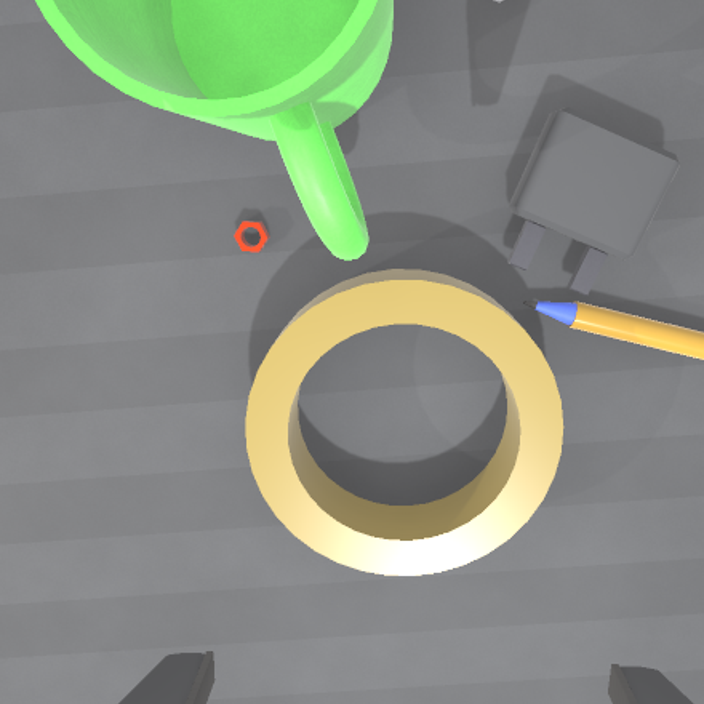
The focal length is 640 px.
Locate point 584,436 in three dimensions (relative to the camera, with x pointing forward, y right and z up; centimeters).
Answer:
(23.0, 8.5, -3.1)

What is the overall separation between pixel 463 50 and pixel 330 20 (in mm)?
42

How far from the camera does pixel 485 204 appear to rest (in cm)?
21.1

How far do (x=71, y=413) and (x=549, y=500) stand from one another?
0.589 feet

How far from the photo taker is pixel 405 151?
0.208 m

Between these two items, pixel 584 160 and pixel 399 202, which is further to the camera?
pixel 399 202

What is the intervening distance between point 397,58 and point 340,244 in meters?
0.086

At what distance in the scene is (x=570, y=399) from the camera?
227 millimetres

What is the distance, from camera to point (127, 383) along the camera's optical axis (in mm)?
234

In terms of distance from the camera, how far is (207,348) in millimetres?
229

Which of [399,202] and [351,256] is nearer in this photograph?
[351,256]

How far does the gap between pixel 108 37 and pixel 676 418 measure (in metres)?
0.211

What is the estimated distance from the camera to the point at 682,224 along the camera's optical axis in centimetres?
20.9

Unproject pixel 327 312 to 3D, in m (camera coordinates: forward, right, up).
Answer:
(0.199, -0.008, 0.012)

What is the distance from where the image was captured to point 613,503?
236 millimetres

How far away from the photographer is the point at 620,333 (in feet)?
0.692
